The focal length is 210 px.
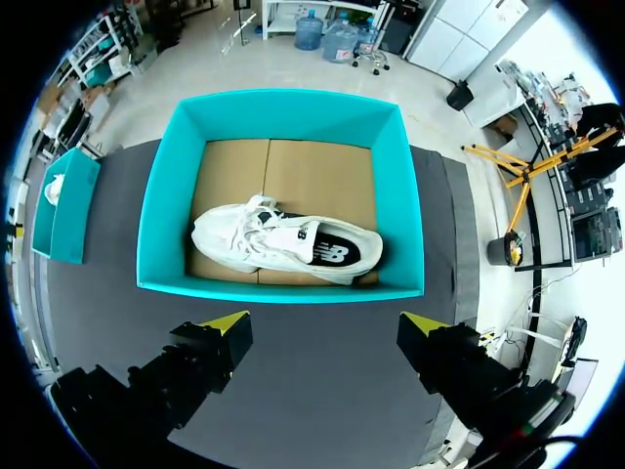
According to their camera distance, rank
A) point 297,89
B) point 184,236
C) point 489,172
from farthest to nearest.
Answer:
point 489,172
point 184,236
point 297,89

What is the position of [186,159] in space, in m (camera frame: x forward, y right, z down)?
(0.281, -0.248, -0.143)

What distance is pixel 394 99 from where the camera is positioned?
1.444m

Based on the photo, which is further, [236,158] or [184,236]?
[236,158]

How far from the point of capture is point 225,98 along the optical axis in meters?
0.239

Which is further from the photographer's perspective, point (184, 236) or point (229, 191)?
point (229, 191)

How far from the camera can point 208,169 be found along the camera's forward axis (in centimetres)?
34.0

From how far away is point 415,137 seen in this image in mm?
1391

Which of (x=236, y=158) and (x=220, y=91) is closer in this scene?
(x=236, y=158)

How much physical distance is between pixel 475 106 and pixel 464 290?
2305mm

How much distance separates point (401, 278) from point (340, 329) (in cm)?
14.7

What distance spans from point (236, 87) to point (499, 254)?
8.226 ft

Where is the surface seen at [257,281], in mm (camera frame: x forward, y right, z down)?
(327, -116, 69)

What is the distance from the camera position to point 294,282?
1.105ft

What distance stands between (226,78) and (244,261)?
1.901 meters

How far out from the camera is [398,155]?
28.5cm

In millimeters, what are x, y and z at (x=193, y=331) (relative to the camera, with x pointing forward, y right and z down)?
(68, -57, 39)

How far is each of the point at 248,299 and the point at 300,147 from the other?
0.305 metres

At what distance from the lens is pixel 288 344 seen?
0.325 m

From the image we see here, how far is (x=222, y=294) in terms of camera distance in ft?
0.638

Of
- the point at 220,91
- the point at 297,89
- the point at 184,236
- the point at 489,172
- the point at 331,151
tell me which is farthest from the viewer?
the point at 489,172

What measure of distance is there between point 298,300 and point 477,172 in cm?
202.4

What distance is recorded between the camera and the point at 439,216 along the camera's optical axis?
41.3 cm
